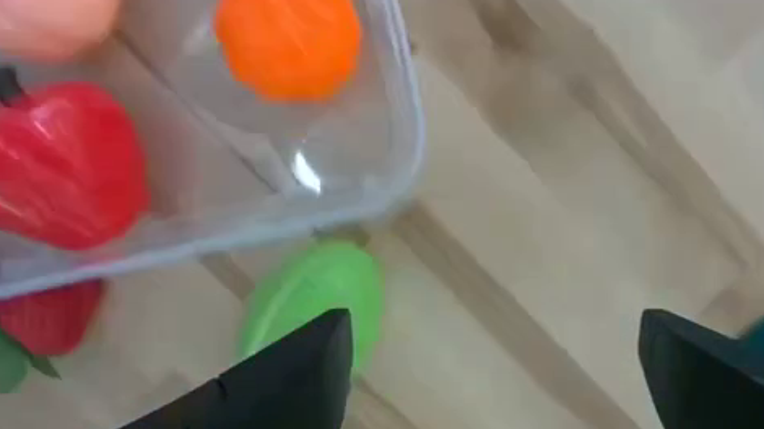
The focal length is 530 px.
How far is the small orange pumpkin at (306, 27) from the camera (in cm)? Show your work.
True span ≈ 5.1 cm
Edge pixels: (215, 27), (360, 27)
Span in pixels = 360 - 215 = 145 px
Distance = focal length × true span / span in pixels = 530 × 5.1 / 145 = 18.6 cm
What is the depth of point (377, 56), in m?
0.22
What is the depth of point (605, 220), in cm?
23.7
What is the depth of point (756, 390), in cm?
7.3
